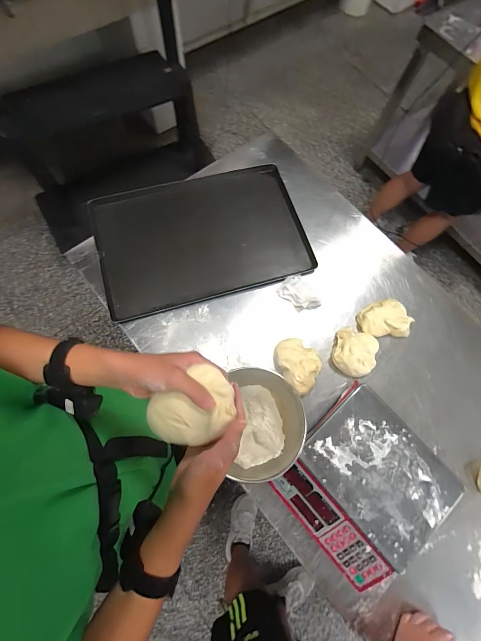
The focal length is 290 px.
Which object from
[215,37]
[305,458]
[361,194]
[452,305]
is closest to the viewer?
[305,458]

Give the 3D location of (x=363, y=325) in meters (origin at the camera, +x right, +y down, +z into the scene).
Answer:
(0.332, 0.013, 0.795)

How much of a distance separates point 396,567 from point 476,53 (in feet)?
5.858

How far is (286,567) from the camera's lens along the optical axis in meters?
1.257

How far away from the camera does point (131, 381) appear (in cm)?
36.4

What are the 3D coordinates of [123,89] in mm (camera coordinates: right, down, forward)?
(-516, -1018, 1300)

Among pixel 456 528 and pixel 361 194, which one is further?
pixel 361 194

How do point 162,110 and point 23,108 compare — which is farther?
point 162,110

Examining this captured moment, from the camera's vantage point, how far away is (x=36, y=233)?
1575 mm

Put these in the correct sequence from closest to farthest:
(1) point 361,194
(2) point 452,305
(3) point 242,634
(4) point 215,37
(3) point 242,634, (2) point 452,305, (1) point 361,194, (4) point 215,37

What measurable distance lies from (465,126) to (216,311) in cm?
112.8

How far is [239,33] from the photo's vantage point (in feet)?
6.688

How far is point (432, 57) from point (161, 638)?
104.92 inches

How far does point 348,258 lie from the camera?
87.3cm

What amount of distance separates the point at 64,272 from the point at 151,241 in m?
0.986

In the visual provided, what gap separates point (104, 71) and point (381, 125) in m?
1.483

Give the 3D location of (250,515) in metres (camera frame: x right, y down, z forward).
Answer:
(0.040, 0.825, 1.247)

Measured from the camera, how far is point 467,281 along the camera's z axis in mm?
1686

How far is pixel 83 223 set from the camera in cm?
149.2

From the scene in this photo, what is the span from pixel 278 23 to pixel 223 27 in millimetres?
403

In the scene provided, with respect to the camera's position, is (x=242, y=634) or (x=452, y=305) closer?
(x=242, y=634)

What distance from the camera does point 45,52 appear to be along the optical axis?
126.6 cm

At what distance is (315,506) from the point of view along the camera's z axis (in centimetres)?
62.6
